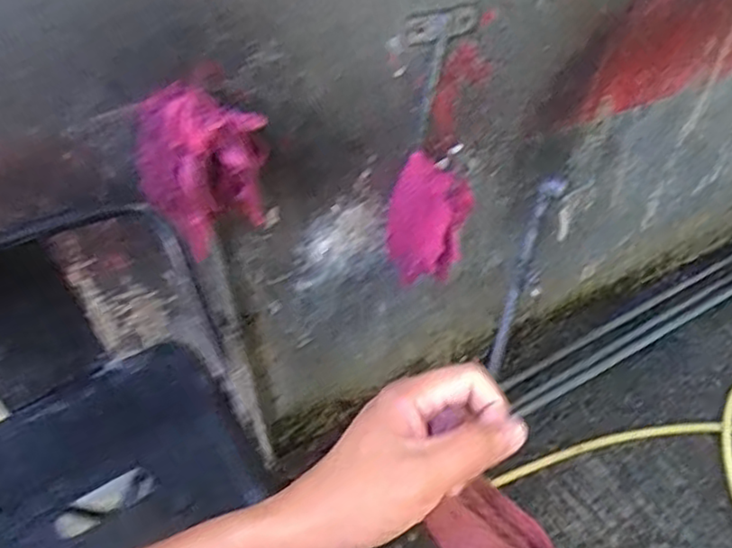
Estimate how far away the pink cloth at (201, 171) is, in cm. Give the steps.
Edges: (198, 86), (198, 261)
Actual size: about 20.5 cm
Size in pixels = 261 - 86 = 175 px
Focal length: about 670 px
Distance = focal length * actual size / size in pixels = 670 * 20.5 / 175 = 78.5 cm
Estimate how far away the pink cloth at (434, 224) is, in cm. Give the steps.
Edges: (435, 162), (404, 283)
Actual size: about 18.8 cm
Size in pixels = sqrt((435 - 404)^2 + (283 - 162)^2) = 125 px
Distance = focal length * actual size / size in pixels = 670 * 18.8 / 125 = 100.8 cm
